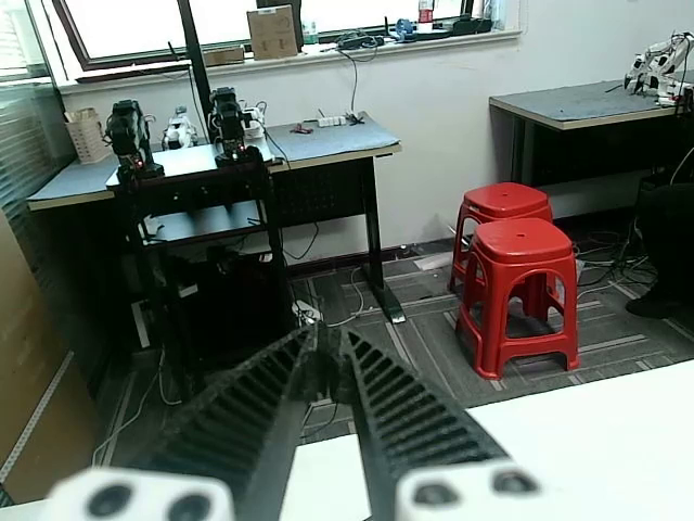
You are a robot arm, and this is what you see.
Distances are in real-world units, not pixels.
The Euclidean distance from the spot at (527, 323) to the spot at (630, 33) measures one hundred forty-three centimetres.
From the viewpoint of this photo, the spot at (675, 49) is one hundred eighty-seven centimetres away.
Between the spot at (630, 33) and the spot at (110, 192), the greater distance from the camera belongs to the spot at (630, 33).
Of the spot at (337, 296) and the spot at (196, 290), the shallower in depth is the spot at (196, 290).
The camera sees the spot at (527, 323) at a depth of one hundred eighty-six centimetres.
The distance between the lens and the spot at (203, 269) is one hundred seventy centimetres.
